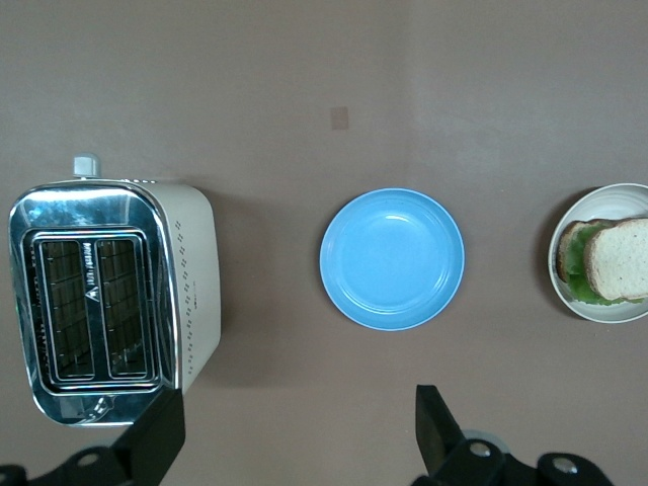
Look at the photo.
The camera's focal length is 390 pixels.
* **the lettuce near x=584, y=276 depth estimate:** 0.53 meters
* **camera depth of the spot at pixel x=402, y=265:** 0.55 meters
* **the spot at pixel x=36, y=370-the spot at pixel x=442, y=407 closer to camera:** The spot at pixel x=442, y=407
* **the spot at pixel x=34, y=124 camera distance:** 0.53 meters
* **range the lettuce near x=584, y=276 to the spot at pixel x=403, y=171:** 0.28 meters
